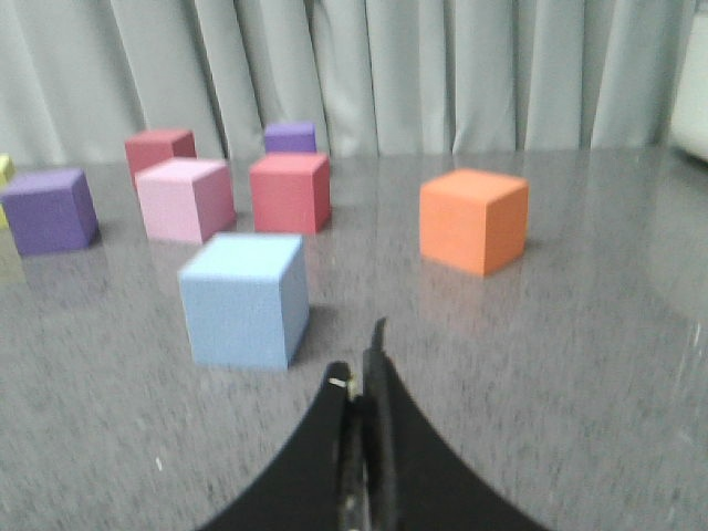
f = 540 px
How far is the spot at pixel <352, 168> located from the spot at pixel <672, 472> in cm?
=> 54.2 cm
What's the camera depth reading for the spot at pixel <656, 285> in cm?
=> 39.2 cm
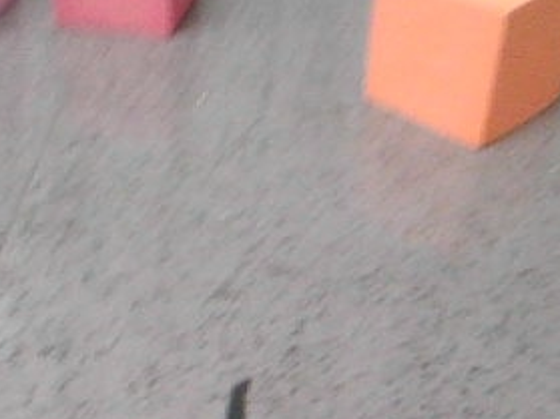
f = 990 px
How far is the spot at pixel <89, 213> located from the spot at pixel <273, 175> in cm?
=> 7.7 cm
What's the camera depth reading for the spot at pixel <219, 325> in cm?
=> 32.6 cm
